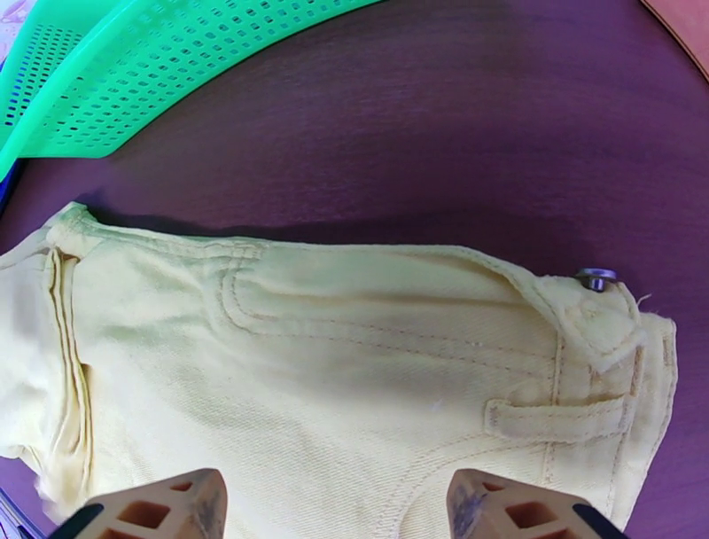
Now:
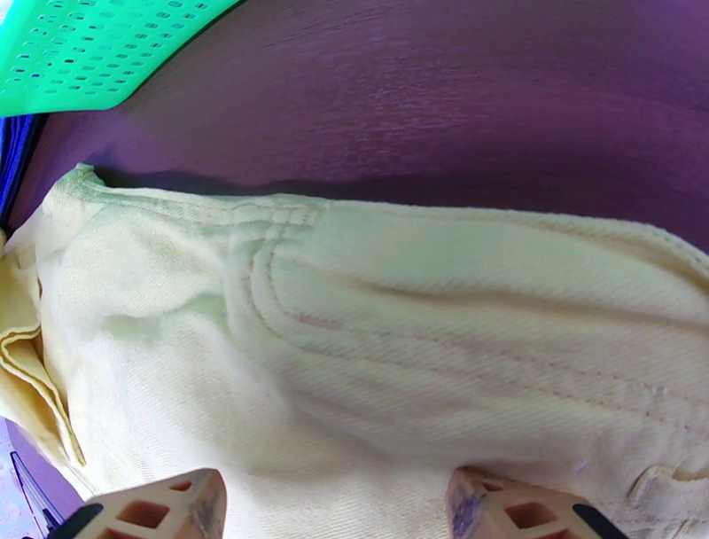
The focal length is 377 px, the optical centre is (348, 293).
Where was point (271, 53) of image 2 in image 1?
[231, 129]
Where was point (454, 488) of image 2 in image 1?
on the gripper
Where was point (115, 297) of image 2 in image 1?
[112, 309]
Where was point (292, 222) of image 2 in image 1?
[246, 256]
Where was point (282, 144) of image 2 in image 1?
[238, 199]
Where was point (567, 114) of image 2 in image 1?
[427, 173]
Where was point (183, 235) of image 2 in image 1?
[168, 262]
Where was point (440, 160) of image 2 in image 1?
[339, 210]
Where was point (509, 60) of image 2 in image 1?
[390, 138]
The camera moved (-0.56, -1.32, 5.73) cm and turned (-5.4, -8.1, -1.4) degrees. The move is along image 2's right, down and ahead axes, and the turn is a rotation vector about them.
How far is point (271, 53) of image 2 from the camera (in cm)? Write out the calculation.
Match in image 1: (231, 129)
Lens distortion: too large to triangulate
Depth by eye ≈ 11.6 cm
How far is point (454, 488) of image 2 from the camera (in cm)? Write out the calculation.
Match in image 1: it moves with the camera, so can't triangulate
Depth by eye ≈ 8.5 cm
